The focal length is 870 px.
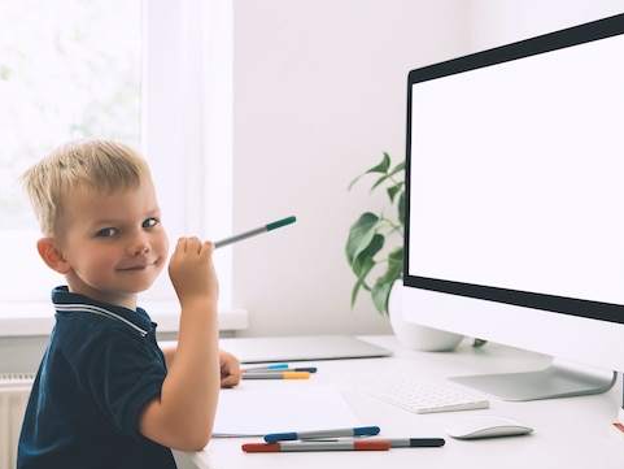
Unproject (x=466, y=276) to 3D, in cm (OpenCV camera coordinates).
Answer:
(25, 7, 141)

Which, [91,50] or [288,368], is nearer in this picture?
[288,368]

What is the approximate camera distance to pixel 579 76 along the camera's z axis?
3.88 ft

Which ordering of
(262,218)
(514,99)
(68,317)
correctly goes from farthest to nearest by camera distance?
(262,218)
(514,99)
(68,317)

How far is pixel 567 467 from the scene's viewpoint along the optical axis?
94 centimetres

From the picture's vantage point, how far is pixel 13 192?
2.11 m

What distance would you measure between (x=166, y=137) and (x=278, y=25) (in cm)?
42

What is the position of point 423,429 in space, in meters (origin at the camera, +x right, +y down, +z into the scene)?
(0.14, 0.25, 1.10)

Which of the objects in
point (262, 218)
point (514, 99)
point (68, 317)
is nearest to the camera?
point (68, 317)

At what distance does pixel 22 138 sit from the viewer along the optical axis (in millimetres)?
2112

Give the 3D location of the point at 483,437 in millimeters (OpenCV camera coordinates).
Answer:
(207, 245, 1052)

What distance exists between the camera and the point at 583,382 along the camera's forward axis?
1.37 meters

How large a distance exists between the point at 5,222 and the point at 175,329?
1.74ft

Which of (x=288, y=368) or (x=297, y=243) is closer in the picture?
(x=288, y=368)

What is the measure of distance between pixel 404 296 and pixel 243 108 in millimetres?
654

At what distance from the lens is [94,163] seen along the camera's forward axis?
3.53 ft

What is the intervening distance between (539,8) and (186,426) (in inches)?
50.0

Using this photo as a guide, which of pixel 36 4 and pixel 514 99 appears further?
pixel 36 4

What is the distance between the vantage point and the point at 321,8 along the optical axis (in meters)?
2.04

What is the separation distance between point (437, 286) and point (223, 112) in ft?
2.64

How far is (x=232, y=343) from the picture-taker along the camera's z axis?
172cm

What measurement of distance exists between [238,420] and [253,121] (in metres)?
1.01

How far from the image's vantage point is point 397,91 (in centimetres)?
211
